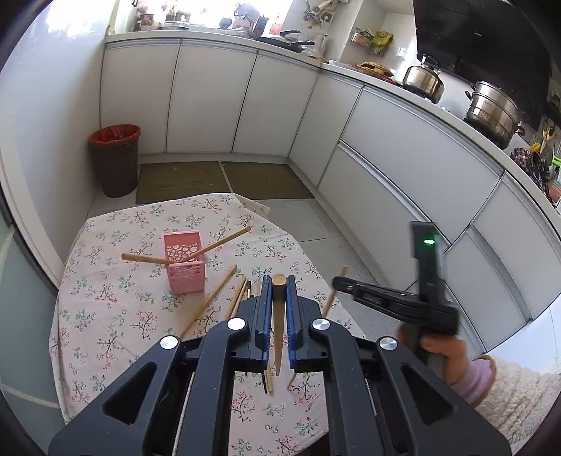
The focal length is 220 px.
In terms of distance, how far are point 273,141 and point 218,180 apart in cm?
45.2

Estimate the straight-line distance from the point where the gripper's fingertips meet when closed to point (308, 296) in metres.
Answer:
0.364

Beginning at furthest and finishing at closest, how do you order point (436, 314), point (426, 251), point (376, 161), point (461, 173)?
point (376, 161), point (461, 173), point (426, 251), point (436, 314)

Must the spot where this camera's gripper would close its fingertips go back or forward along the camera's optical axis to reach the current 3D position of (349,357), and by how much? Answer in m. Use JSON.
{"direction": "back", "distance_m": 0.071}

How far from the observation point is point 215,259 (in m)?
0.470

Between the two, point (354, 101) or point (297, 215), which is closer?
point (354, 101)

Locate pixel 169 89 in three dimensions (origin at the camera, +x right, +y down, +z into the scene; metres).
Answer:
(-0.556, -0.699, 0.810)

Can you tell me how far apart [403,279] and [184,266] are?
808 mm

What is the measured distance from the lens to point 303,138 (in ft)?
4.188

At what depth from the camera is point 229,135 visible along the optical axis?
1163 mm

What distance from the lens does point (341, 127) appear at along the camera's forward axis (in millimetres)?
986

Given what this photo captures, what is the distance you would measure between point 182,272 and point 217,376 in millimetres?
325

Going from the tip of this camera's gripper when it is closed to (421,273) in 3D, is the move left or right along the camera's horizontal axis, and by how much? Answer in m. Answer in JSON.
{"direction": "right", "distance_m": 0.136}

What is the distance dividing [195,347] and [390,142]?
932 millimetres

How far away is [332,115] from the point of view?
1021 millimetres

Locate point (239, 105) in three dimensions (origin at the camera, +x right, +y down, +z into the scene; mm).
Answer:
(-229, -686, 1044)

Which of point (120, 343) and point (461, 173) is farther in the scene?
point (461, 173)

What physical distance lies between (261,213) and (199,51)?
34.23 inches

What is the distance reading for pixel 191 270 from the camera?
1.131 feet

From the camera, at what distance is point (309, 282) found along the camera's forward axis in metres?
0.501

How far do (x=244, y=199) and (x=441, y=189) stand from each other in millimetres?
688

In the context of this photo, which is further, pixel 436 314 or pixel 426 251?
pixel 426 251

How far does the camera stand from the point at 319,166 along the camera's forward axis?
1182 millimetres

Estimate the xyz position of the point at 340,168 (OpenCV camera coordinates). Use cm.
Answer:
(30.4, -30.8, 103.8)

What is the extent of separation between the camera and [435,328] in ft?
0.464

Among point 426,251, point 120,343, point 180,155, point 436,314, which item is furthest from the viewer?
point 180,155

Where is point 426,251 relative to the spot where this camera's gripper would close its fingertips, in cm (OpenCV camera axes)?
(14.3, -1.3, 4.5)
